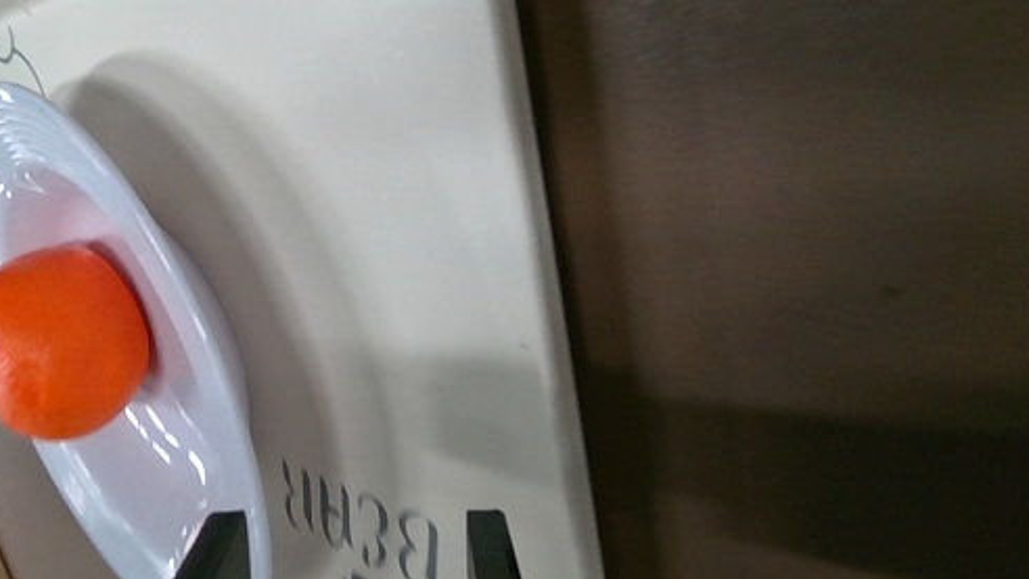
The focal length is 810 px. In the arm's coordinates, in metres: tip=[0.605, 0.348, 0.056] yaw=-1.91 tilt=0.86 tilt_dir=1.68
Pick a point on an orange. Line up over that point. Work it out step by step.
Orange: at (53, 325)
Where the gripper would land: (513, 435)
Error right in the image ≈ -0.174 m
Error up in the image ≈ -0.023 m (as if seen from straight overhead; perspective puts the point's pixel above the landing spot)
Image right, in the arm's axes = (cos(yaw), sin(yaw)) = (cos(-1.91), sin(-1.91)) = (-0.333, -0.943)
Image up, in the arm's axes = (-sin(yaw), cos(yaw)) = (0.943, -0.333)
Move = error right × image right + error up × image up = -0.174 × (-0.333, -0.943) + (-0.023) × (0.943, -0.333) = (0.036, 0.172) m
New position = tip + move = (0.605, 0.348) + (0.036, 0.172) = (0.641, 0.520) m
Distance to move = √(0.036² + 0.172²) = 0.176 m
Lined up to begin with (within 0.02 m)? 0.176 ≥ 0.02, so no
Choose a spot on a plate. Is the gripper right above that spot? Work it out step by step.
Plate: at (141, 481)
Where the gripper would land: (513, 435)
Error right in the image ≈ -0.207 m
Error up in the image ≈ -0.137 m
Image right, in the arm's axes = (cos(yaw), sin(yaw)) = (cos(-1.91), sin(-1.91)) = (-0.333, -0.943)
Image up, in the arm's axes = (-sin(yaw), cos(yaw)) = (0.943, -0.333)
Move = error right × image right + error up × image up = -0.207 × (-0.333, -0.943) + (-0.137) × (0.943, -0.333) = (-0.060, 0.241) m
New position = tip + move = (0.605, 0.348) + (-0.060, 0.241) = (0.545, 0.589) m
Distance to move = √((-0.060)² + 0.241²) = 0.248 m
Lined up (within 0.02 m)? 0.248 ≥ 0.02, so no
